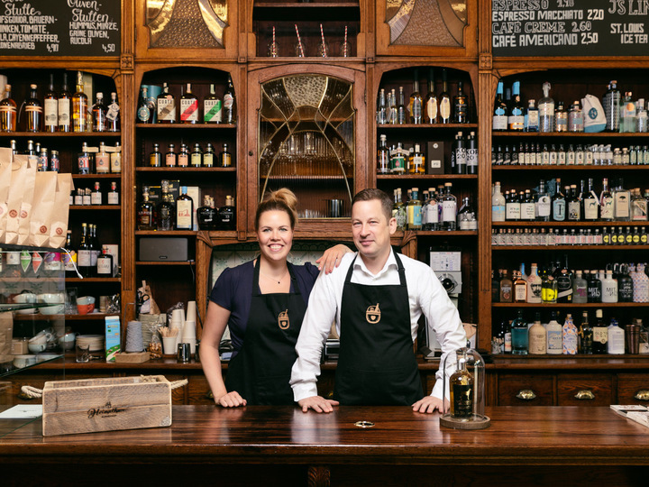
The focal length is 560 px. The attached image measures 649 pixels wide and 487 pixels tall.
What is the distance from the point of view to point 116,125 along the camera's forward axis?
357 centimetres

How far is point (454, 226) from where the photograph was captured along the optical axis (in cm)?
358

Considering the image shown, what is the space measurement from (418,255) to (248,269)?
5.81 feet

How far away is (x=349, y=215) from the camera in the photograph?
3.53 metres

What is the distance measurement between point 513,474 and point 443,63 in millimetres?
2631

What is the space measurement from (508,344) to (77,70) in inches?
127

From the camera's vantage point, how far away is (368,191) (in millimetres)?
2086

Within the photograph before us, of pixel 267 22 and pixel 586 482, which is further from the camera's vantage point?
pixel 267 22

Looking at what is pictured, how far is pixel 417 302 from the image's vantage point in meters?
2.22

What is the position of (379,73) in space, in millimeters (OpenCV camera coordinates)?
(348, -1065, 3510)

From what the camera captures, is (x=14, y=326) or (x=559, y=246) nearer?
(x=14, y=326)

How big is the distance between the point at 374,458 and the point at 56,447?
84 cm

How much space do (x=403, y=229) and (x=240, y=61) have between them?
58.2 inches

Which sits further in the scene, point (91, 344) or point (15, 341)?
point (91, 344)

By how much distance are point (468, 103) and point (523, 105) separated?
394 mm

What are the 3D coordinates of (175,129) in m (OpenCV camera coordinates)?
(-0.97, -0.74, 3.62)

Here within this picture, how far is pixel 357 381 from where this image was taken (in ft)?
6.96

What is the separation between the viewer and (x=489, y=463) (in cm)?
148

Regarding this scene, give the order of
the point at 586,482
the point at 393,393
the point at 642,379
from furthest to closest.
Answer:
1. the point at 642,379
2. the point at 393,393
3. the point at 586,482

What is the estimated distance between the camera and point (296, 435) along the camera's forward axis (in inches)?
61.2

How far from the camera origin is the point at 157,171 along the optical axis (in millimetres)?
3607

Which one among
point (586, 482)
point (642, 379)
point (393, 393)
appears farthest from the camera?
point (642, 379)

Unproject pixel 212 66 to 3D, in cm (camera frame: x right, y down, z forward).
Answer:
(-71, -111, 352)
